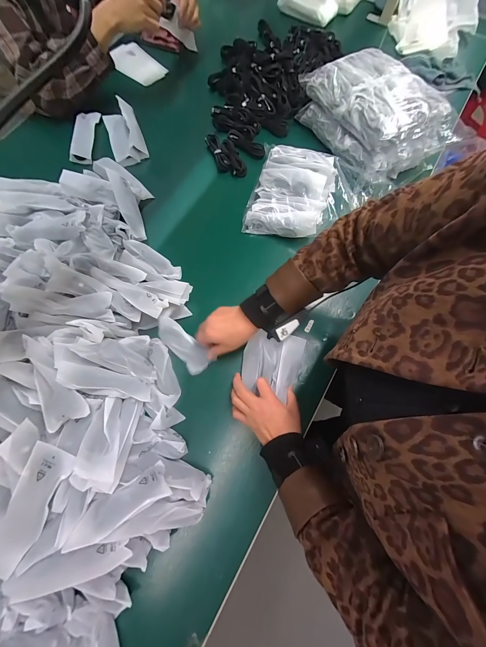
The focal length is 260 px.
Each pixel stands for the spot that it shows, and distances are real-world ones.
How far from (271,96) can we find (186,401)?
77.4cm

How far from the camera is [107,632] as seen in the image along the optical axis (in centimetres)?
38.5

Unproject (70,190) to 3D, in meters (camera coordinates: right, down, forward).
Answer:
(-0.369, -0.284, 0.562)

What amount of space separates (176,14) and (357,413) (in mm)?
968

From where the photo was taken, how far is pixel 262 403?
0.428 meters

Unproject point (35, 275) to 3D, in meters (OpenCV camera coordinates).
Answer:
(-0.366, -0.085, 0.464)

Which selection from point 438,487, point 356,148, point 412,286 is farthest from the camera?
point 356,148

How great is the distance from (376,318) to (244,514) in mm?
402

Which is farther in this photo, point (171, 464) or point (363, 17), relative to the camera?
point (363, 17)

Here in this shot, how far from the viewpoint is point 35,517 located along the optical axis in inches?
14.24

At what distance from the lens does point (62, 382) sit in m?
0.389

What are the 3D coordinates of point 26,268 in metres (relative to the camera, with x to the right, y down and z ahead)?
(-0.381, -0.097, 0.462)

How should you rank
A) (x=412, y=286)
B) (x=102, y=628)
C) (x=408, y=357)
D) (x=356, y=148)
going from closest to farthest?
(x=408, y=357), (x=412, y=286), (x=102, y=628), (x=356, y=148)

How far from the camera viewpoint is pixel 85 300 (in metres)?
0.450

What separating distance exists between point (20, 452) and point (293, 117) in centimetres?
90.5

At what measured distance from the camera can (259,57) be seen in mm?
715

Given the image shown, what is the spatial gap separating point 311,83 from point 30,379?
83.8cm

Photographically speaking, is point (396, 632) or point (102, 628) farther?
point (102, 628)

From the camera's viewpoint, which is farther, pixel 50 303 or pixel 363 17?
pixel 363 17

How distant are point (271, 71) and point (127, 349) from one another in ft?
2.686

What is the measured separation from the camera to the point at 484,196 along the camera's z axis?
182mm

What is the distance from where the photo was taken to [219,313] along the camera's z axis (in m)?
0.462

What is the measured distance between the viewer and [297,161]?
0.586 meters
